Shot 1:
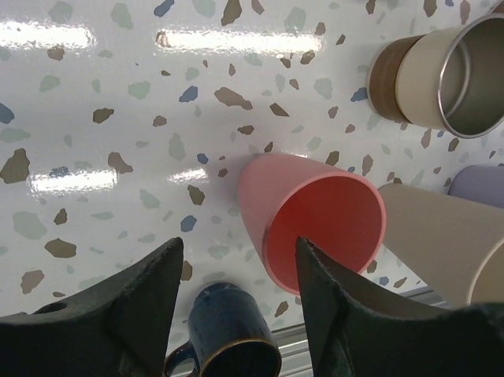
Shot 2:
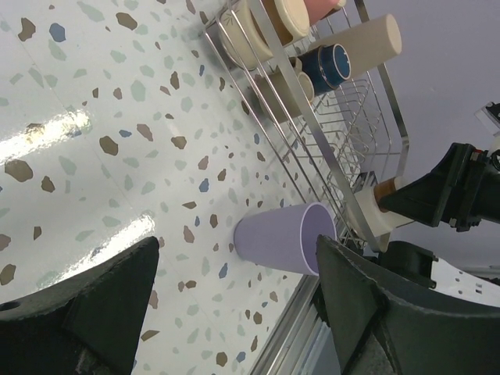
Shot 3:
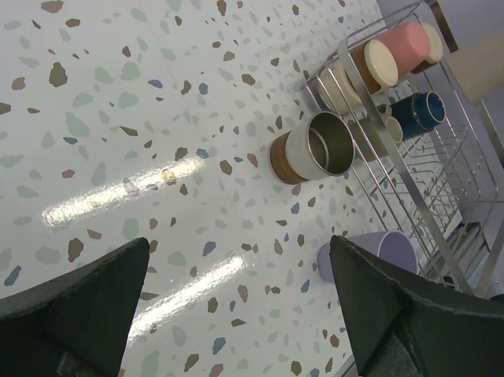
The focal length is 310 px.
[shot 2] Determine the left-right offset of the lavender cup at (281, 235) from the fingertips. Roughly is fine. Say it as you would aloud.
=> Four centimetres to the right.
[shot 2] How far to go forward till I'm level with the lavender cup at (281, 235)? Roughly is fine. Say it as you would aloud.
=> Ten centimetres.
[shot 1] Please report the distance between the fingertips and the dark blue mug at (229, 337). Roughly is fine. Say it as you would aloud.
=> Eleven centimetres.
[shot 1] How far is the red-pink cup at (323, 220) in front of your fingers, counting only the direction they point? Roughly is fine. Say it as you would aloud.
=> Five centimetres.
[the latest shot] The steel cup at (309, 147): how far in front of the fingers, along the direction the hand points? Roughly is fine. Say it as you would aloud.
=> Seventeen centimetres.
